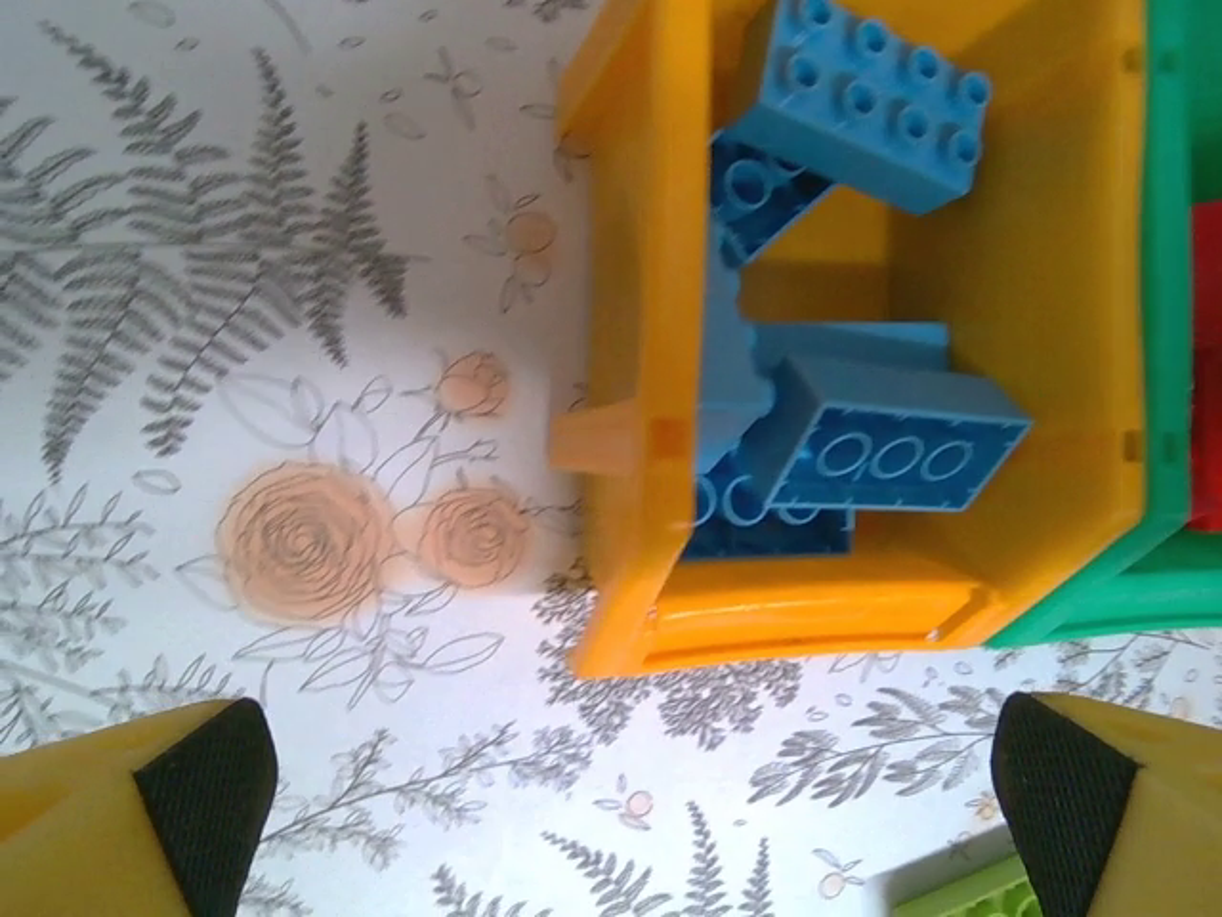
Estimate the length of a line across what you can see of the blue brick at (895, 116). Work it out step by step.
Real size ≈ 6.6 cm
Edges: (744, 56), (981, 151)
Size in pixels = √((981 − 744)² + (151 − 56)²) = 255 px
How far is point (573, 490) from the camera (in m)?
0.205
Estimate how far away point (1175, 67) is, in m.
0.170
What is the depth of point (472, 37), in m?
0.197
